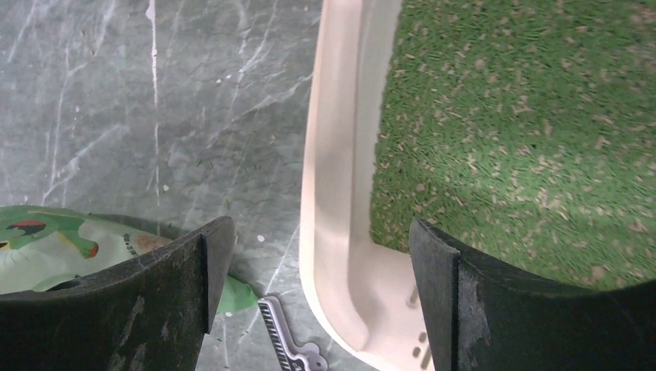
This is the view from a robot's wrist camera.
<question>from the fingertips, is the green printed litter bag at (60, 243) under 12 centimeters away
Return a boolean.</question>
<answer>false</answer>
